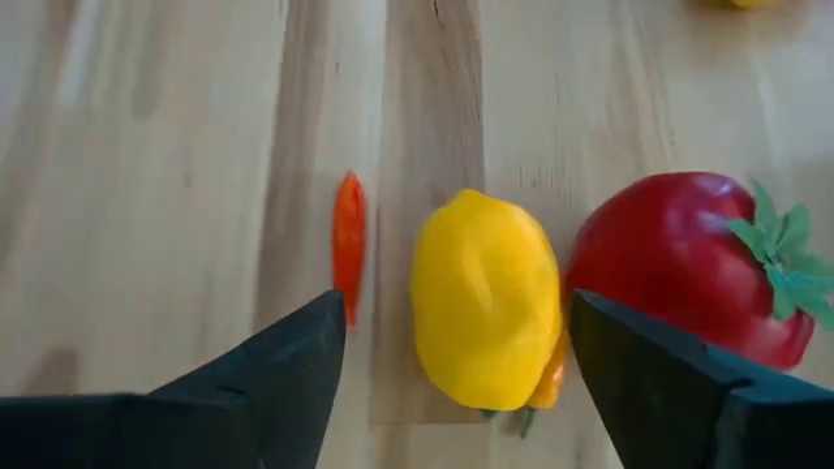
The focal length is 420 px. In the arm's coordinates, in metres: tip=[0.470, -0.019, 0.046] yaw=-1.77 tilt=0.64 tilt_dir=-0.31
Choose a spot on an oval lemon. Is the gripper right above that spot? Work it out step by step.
Oval lemon: at (485, 298)
Spot straight below the gripper: (458, 310)
Error right in the image ≈ 0.008 m
Error up in the image ≈ 0.003 m
Image right, in the arm's axes = (cos(yaw), sin(yaw)) = (cos(-1.77), sin(-1.77)) = (-0.198, -0.980)
Image up, in the arm's axes = (-sin(yaw), cos(yaw)) = (0.980, -0.198)
Move = error right · image right + error up · image up = 0.008 · (-0.198, -0.980) + 0.003 · (0.980, -0.198) = (0.001, -0.008) m
New position = tip + move = (0.470, -0.019) + (0.001, -0.008) = (0.471, -0.027) m
Distance to move = √(0.001² + (-0.008)²) = 0.008 m
Lined up (within 0.02 m)? 0.008 < 0.02, so yes
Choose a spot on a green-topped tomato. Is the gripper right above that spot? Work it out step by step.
Green-topped tomato: at (688, 266)
Spot straight below the gripper: (458, 310)
Error right in the image ≈ 0.057 m
Error up in the image ≈ 0.010 m
Image right, in the arm's axes = (cos(yaw), sin(yaw)) = (cos(-1.77), sin(-1.77)) = (-0.198, -0.980)
Image up, in the arm's axes = (-sin(yaw), cos(yaw)) = (0.980, -0.198)
Move = error right · image right + error up · image up = 0.057 · (-0.198, -0.980) + 0.010 · (0.980, -0.198) = (-0.001, -0.058) m
New position = tip + move = (0.470, -0.019) + (-0.001, -0.058) = (0.469, -0.077) m
Distance to move = √((-0.001)² + (-0.058)²) = 0.058 m
Lined up (within 0.02 m)? 0.058 ≥ 0.02, so no
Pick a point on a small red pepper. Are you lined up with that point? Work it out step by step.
Small red pepper: at (348, 245)
Spot straight below the gripper: (458, 310)
Error right in the image ≈ -0.035 m
Error up in the image ≈ 0.027 m
Image right, in the arm's axes = (cos(yaw), sin(yaw)) = (cos(-1.77), sin(-1.77)) = (-0.198, -0.980)
Image up, in the arm's axes = (-sin(yaw), cos(yaw)) = (0.980, -0.198)
Move = error right · image right + error up · image up = -0.035 · (-0.198, -0.980) + 0.027 · (0.980, -0.198) = (0.033, 0.029) m
New position = tip + move = (0.470, -0.019) + (0.033, 0.029) = (0.503, 0.010) m
Distance to move = √(0.033² + 0.029²) = 0.044 m
Lined up (within 0.02 m)? 0.044 ≥ 0.02, so no
